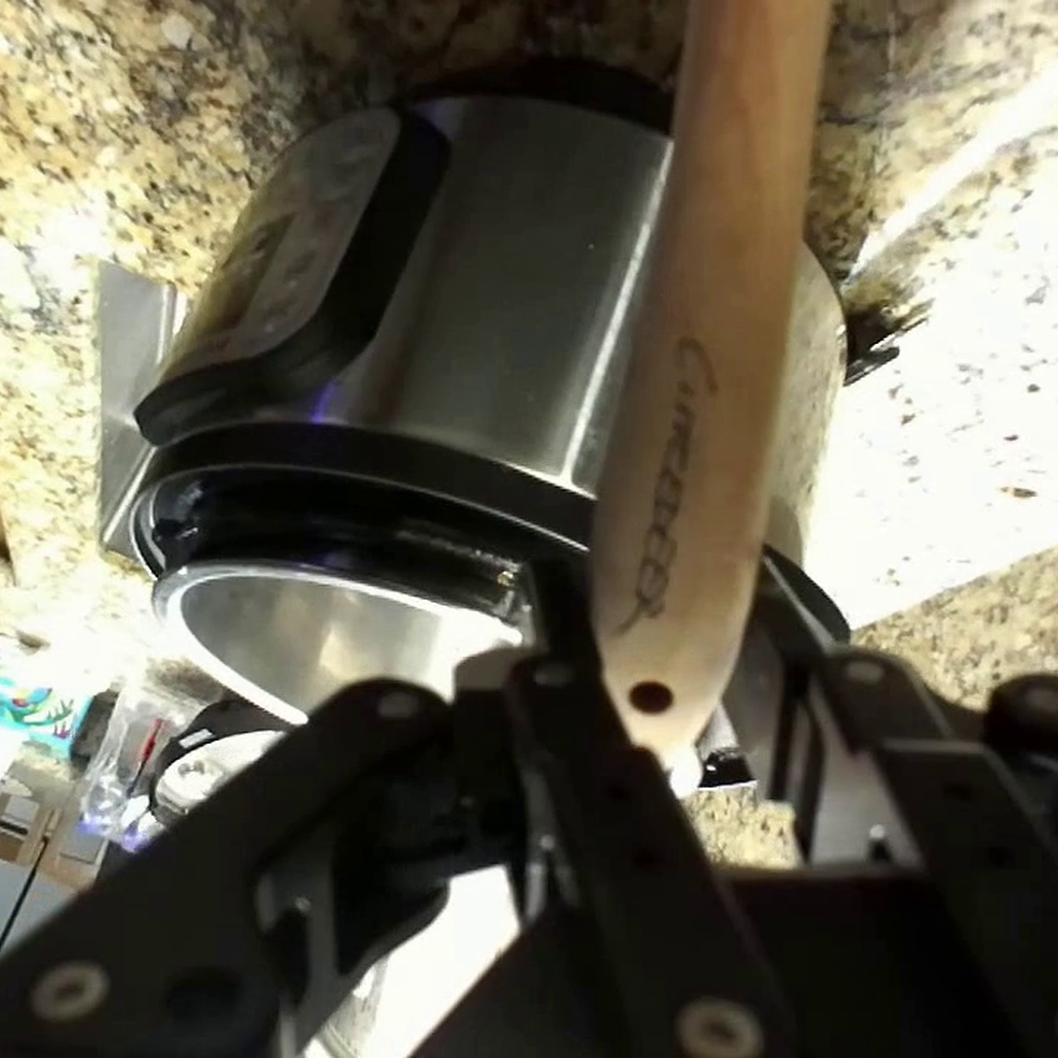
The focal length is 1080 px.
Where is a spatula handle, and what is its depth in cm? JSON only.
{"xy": [711, 338], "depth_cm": 14.7}
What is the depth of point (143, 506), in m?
0.357
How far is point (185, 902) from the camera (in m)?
0.090
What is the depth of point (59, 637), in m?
1.356
